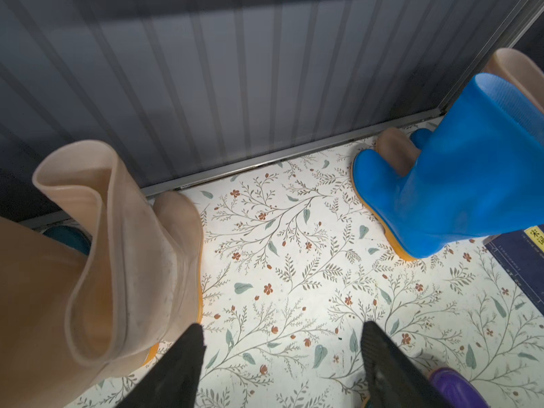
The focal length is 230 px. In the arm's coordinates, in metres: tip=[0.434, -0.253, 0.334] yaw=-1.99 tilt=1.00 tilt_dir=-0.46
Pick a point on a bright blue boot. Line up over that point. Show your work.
Bright blue boot: pixel (500, 175)
Going straight down, the gripper lands at: (265, 343)
Error right in the image ≈ 0.252 m
Error up in the image ≈ 0.150 m
Image right, in the arm's axes = (cos(yaw), sin(yaw)) = (cos(-1.99), sin(-1.99)) = (-0.407, -0.913)
Image up, in the arm's axes = (-sin(yaw), cos(yaw)) = (0.913, -0.407)
Move = error right × image right + error up × image up = 0.252 × (-0.407, -0.913) + 0.150 × (0.913, -0.407) = (0.034, -0.291) m
Target = tip + move = (0.434, -0.253) + (0.034, -0.291) = (0.468, -0.544) m
Length of the move = √(0.034² + (-0.291)²) = 0.293 m
Lined up before the move (within 0.02 m)? 0.293 ≥ 0.02, so no
